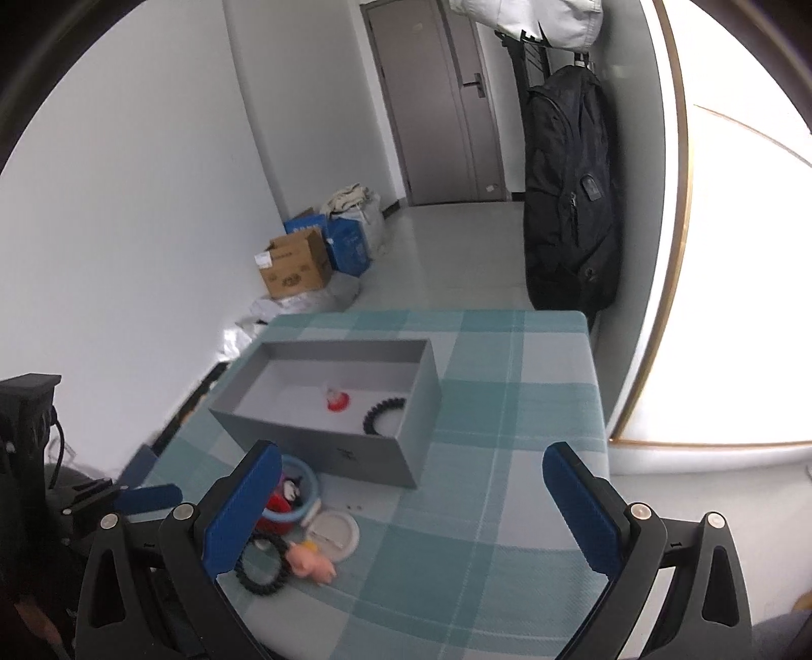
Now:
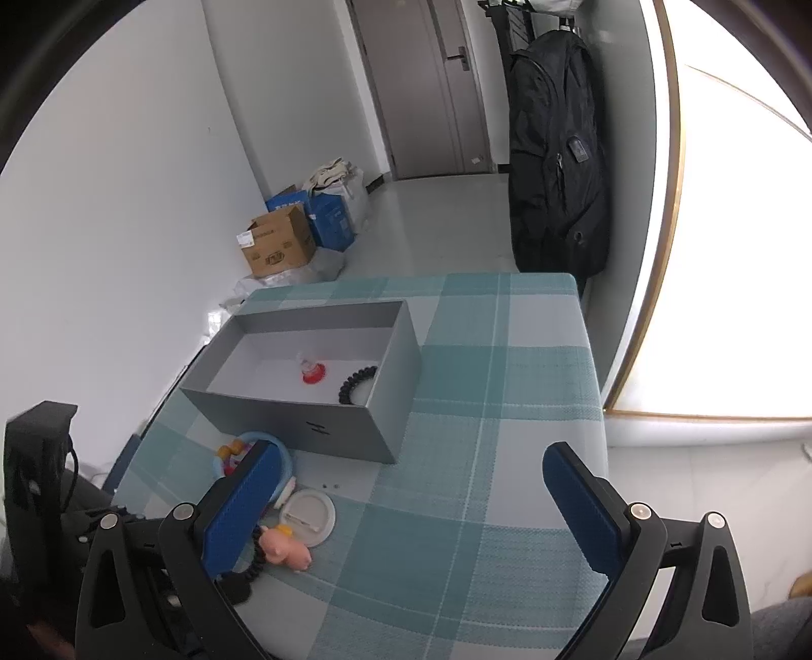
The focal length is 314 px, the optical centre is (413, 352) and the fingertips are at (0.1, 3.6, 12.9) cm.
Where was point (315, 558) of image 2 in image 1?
[338, 572]
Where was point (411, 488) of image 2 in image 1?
[430, 511]
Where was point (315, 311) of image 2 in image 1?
[342, 344]
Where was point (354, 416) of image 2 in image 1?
[384, 446]
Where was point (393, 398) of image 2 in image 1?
[416, 429]
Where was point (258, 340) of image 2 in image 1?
[284, 367]
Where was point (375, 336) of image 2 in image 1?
[399, 370]
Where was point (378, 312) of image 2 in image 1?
[404, 349]
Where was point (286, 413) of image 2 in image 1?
[314, 439]
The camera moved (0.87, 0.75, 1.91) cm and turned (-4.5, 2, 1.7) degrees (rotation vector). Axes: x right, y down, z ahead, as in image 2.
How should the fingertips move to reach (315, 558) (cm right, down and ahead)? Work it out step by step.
In image 1: (338, 572)
Lens distortion: too large to triangulate
Estimated depth ≈ 15.4 cm
Right of the camera ≈ -6.0 cm
Down from the camera ≈ 12.6 cm
From the fingertips = (right, down, depth) - fingertips = (-6.0, 12.6, 15.4) - (0.1, 3.6, 12.9) = (-6.1, 9.0, 2.5) cm
Between the fingers? no
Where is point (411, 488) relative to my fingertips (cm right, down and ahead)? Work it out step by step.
In image 1: (430, 511)
Lens distortion: too large to triangulate
Estimated depth ≈ 18.1 cm
Right of the camera ≈ -0.2 cm
Down from the camera ≈ 8.4 cm
From the fingertips = (right, down, depth) - fingertips = (-0.2, 8.4, 18.1) - (0.1, 3.6, 12.9) = (-0.3, 4.8, 5.2) cm
Between the fingers? no
